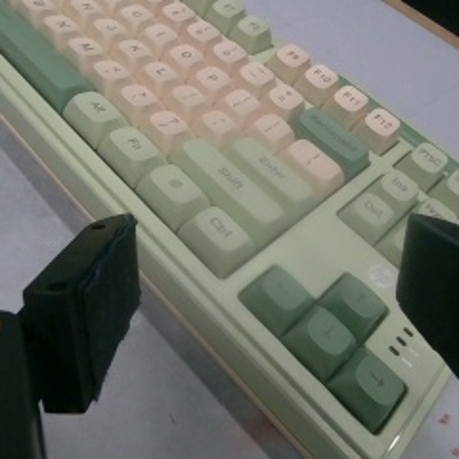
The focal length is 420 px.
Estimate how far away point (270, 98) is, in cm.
18.8
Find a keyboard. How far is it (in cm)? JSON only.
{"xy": [194, 129], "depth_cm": 17.3}
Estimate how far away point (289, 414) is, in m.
0.12
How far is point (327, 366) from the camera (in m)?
0.12
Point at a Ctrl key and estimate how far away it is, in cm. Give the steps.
Location: (218, 241)
Edges: (195, 218), (240, 263)
Size in pixels = √((240 − 195)² + (263 − 218)²) = 64 px
Real size ≈ 2.1 cm
Distance from the camera = focal length × real size ÷ size in pixels = 420 × 2.1 ÷ 64 = 13.8 cm
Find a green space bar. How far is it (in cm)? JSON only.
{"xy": [27, 50], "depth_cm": 17.2}
